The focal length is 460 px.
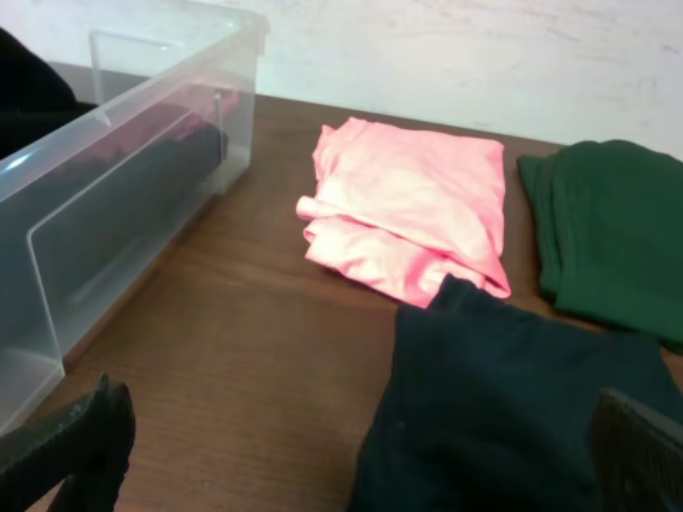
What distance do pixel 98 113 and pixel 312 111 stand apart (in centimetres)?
37.4

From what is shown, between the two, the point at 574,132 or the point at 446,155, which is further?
the point at 574,132

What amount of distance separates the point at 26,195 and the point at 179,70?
128mm

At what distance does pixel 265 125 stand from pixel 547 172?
12.21 inches

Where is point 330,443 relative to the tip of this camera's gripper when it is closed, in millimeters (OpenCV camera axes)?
(-9, 66, 153)

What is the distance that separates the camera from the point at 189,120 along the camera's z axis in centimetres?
31.7

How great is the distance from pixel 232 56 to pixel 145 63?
0.232 metres

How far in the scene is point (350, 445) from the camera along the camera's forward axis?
24.7cm

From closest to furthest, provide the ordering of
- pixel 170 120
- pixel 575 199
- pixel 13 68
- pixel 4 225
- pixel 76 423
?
1. pixel 76 423
2. pixel 4 225
3. pixel 170 120
4. pixel 575 199
5. pixel 13 68

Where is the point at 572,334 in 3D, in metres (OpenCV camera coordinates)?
(0.150, 0.051, 0.292)

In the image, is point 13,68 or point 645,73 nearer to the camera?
point 13,68

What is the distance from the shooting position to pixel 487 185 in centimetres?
42.6

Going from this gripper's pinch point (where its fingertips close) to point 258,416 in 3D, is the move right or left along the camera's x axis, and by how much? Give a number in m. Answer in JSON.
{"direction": "left", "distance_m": 0.049}

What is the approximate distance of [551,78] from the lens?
539 millimetres

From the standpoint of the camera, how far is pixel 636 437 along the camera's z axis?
78 mm

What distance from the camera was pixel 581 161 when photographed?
1.413ft

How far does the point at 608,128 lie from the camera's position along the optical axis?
0.561 meters

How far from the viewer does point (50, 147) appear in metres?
0.205

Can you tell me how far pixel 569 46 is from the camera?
0.514 meters

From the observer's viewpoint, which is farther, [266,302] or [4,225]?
[266,302]

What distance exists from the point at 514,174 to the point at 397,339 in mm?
296

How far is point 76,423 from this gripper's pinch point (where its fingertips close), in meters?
0.051

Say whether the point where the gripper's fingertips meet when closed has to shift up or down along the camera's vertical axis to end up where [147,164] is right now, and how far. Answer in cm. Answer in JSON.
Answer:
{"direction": "up", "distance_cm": 9.1}

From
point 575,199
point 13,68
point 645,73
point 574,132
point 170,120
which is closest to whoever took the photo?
point 170,120

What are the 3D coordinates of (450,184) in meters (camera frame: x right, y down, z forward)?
(0.101, -0.066, 0.421)

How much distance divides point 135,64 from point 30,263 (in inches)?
15.53

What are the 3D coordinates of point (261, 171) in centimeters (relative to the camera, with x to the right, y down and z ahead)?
(-7.8, -8.3, 45.5)
